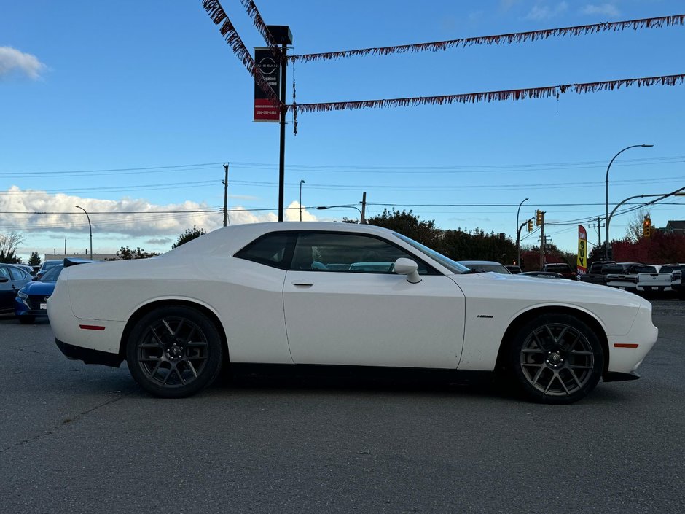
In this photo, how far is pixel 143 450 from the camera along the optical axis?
385cm

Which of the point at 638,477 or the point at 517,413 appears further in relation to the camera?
the point at 517,413

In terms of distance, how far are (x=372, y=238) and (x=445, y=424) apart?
5.59 ft

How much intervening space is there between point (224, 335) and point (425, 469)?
2.34 metres

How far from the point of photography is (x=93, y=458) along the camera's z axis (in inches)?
146

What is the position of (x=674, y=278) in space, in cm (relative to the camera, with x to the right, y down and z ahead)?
(1451, 96, 2798)

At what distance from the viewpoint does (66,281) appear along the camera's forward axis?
5492mm

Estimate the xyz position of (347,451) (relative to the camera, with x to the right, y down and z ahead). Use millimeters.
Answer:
(29, 1171, 3854)

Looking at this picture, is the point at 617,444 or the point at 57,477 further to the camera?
the point at 617,444

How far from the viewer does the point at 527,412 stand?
4910 millimetres

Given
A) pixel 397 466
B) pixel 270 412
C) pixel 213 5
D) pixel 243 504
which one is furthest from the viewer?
pixel 213 5

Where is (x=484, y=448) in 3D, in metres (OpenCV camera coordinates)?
(0.87, 1.18, 3.93)

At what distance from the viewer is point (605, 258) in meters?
39.7

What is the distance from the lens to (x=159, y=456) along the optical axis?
3.74m

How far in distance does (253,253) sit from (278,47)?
377 inches

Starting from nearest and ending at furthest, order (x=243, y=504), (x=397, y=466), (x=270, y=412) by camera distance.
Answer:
(x=243, y=504) → (x=397, y=466) → (x=270, y=412)

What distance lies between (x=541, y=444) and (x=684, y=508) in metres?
1.11

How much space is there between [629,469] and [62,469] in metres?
3.14

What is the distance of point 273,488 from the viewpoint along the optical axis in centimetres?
322

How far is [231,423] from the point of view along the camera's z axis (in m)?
4.52

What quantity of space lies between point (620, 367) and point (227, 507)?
3.55 metres

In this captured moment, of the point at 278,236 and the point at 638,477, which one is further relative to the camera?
the point at 278,236

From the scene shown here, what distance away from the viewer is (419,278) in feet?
16.9
